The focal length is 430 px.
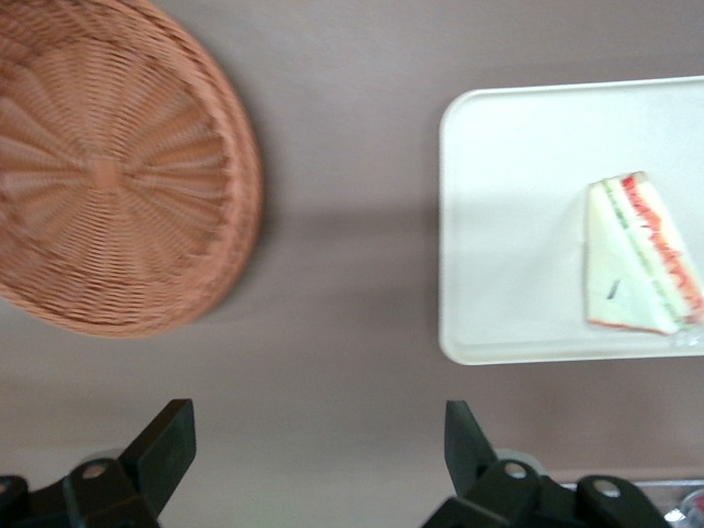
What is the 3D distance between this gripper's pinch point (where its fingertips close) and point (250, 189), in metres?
0.23

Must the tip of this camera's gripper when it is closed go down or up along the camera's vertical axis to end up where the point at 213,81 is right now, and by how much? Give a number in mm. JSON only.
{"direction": "up", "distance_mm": 193}

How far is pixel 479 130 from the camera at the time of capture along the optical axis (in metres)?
0.38

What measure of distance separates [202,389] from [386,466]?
23.0 cm

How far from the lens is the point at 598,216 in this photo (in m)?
0.38

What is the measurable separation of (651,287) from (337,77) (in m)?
0.31

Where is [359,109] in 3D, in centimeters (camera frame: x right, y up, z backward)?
(0.4, 14.1, -37.5)

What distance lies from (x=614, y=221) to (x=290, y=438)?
39.9cm

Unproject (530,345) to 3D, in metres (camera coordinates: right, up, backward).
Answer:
(0.183, -0.079, -0.443)

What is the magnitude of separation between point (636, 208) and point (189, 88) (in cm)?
39.5

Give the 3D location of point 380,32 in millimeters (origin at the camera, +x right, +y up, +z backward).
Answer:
(21, 199, -355)

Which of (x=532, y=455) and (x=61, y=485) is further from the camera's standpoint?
(x=532, y=455)

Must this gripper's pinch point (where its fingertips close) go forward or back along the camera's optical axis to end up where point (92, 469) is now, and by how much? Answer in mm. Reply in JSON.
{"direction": "back", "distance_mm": 58}

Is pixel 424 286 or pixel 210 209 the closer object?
pixel 210 209

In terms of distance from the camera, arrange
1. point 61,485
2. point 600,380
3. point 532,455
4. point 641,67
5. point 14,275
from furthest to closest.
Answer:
point 532,455
point 600,380
point 14,275
point 641,67
point 61,485

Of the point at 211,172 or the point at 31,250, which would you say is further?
the point at 31,250

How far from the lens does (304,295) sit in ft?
1.42

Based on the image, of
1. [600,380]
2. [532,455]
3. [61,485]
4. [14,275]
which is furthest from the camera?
[532,455]

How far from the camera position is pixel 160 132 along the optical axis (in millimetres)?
372

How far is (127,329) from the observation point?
0.39 metres

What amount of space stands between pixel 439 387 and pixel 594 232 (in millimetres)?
220

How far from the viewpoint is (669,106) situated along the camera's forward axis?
36.4cm

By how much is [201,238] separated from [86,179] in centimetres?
11.5

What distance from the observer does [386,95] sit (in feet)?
1.22

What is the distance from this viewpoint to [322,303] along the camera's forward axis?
0.43 m

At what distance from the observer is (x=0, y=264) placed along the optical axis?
0.39 m

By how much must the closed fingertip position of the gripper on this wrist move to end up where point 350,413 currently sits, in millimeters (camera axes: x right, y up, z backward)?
(7, -108, -313)
